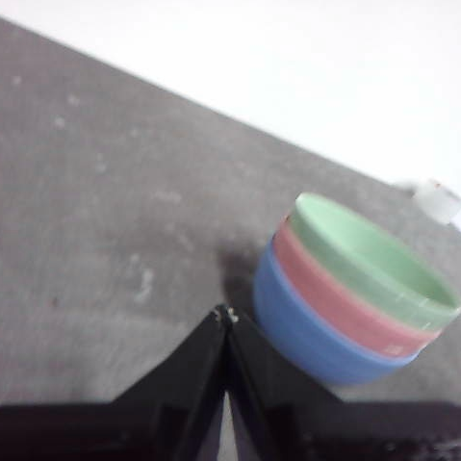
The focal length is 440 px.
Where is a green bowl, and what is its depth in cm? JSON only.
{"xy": [356, 264], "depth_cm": 28.2}
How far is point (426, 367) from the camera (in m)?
0.489
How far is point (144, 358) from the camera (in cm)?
29.6
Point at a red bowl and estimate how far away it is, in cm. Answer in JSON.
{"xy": [349, 314], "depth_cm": 28.7}
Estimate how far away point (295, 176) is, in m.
0.786
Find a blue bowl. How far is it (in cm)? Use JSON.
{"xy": [300, 335], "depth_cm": 30.8}
